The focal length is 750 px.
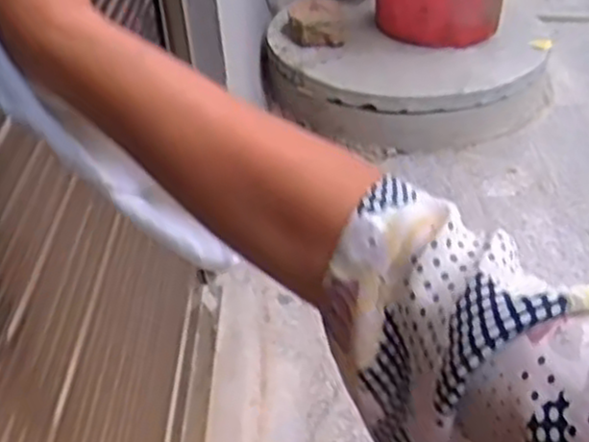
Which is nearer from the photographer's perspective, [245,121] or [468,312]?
[468,312]

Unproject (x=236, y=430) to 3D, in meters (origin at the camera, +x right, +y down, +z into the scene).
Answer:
(-0.073, 0.267, 0.965)

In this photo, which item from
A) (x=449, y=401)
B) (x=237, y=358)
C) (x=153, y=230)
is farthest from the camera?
(x=237, y=358)

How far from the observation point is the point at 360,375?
1.173 ft

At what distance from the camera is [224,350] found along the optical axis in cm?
105.9

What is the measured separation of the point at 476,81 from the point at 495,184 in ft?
0.72

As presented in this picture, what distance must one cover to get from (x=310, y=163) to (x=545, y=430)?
15.7 centimetres

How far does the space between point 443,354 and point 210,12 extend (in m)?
0.72

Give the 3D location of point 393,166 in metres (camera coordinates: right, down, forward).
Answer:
(0.187, -0.103, 1.409)

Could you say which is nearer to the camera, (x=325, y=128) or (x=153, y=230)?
(x=153, y=230)

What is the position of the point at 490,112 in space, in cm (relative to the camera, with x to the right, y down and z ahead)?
(39.0, -21.5, 147.4)

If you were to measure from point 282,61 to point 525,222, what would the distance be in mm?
583

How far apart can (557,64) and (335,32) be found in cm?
53.8

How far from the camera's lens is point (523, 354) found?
0.921 ft

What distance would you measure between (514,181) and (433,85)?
23.8 cm

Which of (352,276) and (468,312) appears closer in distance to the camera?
(468,312)

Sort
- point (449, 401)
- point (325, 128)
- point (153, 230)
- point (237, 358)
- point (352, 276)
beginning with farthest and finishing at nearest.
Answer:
point (325, 128), point (237, 358), point (153, 230), point (352, 276), point (449, 401)

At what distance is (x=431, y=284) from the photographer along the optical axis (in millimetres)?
335

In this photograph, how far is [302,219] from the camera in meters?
0.36

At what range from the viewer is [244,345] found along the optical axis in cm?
106.8

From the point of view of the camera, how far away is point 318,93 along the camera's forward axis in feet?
4.82

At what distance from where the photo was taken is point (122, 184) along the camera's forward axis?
1.434 ft

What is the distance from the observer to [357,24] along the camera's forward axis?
165.0 centimetres
